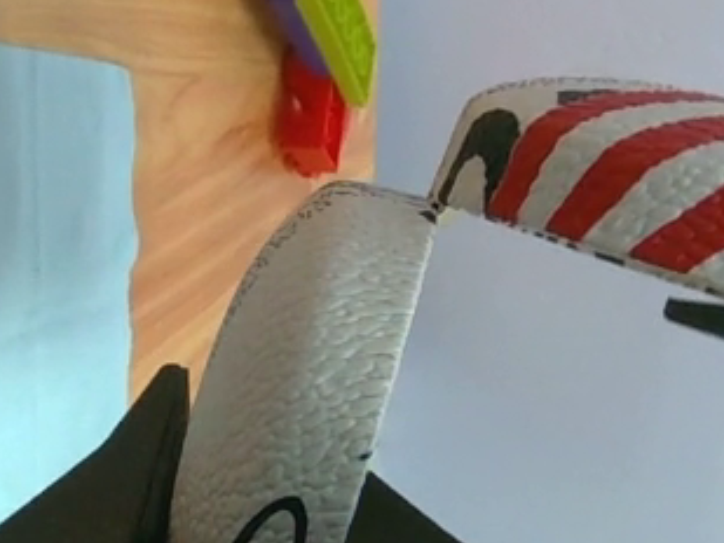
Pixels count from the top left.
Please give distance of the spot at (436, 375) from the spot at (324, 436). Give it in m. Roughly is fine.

Roughly 0.66m

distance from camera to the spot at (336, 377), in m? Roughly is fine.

Roughly 0.08m

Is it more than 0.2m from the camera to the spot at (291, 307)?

No

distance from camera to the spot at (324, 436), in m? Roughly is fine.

Roughly 0.08m

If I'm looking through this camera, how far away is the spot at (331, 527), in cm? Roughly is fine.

Roughly 8cm

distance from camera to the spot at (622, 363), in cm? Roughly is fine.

Roughly 70cm

